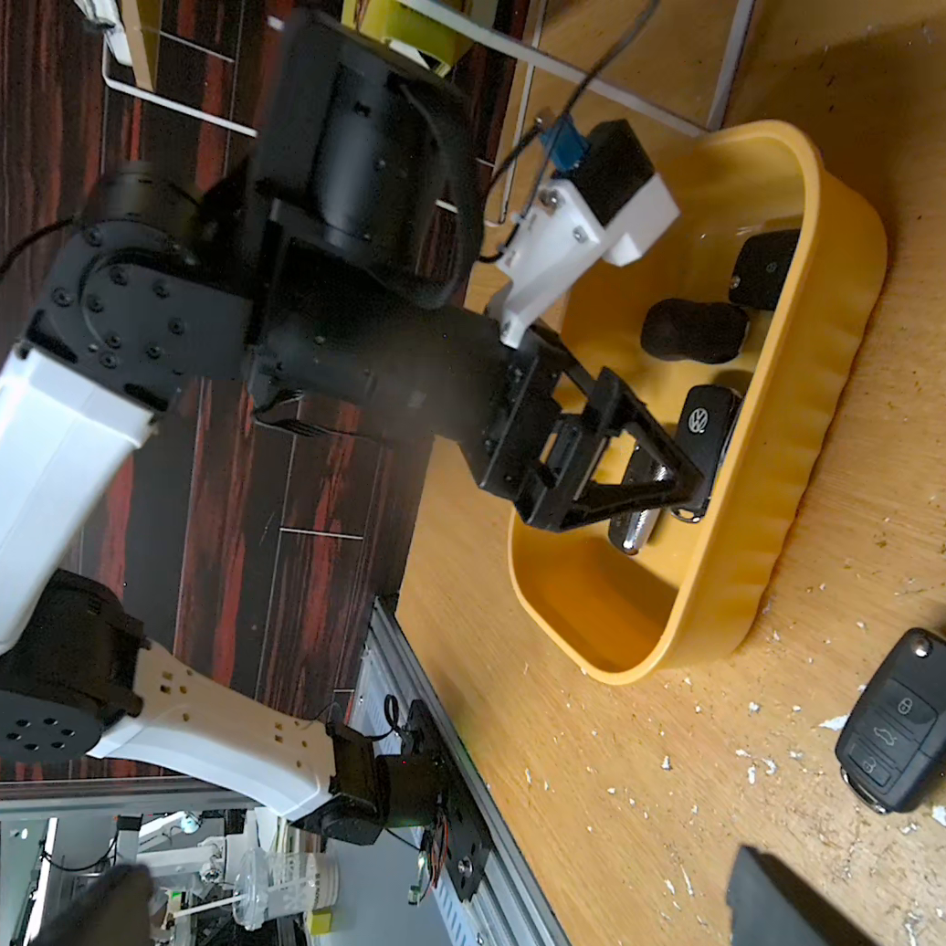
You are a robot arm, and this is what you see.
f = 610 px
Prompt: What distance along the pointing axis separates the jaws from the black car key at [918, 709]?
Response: 112 mm

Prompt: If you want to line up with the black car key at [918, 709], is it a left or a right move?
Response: Right

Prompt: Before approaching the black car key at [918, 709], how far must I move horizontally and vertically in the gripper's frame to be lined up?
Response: Right by 176 mm / down by 61 mm

